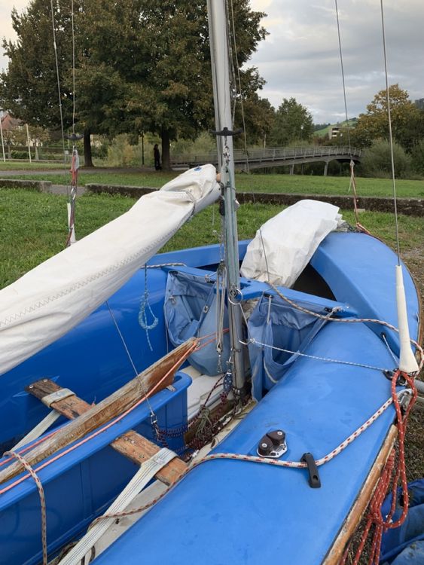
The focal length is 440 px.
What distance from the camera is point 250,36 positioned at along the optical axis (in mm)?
17578

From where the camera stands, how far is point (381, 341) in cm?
217

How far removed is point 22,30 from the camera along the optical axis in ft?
71.3

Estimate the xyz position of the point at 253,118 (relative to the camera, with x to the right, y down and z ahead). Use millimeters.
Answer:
(1689, -6678, 17875)

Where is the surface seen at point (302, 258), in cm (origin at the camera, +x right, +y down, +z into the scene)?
(65, -17, 315)

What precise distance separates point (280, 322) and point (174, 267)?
977 mm

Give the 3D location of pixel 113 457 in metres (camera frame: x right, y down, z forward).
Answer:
(-0.42, 0.74, 1.85)

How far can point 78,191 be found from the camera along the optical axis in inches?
474

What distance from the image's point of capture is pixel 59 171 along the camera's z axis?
19422mm

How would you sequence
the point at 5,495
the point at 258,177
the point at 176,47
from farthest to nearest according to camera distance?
the point at 258,177 > the point at 176,47 > the point at 5,495

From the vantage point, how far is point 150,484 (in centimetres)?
206

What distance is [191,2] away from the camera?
15914mm

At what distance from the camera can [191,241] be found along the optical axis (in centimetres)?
622

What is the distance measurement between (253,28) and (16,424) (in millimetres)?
19248

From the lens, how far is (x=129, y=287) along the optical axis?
289 centimetres

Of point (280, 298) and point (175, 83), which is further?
point (175, 83)

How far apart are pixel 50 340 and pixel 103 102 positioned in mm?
18316

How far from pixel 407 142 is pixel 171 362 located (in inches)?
1644

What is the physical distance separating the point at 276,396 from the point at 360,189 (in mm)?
13558

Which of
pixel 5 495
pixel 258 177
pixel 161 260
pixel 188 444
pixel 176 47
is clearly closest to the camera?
pixel 5 495

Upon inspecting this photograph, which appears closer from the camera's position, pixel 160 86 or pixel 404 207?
pixel 404 207

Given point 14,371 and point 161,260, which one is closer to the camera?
point 14,371

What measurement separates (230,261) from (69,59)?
21.8 metres
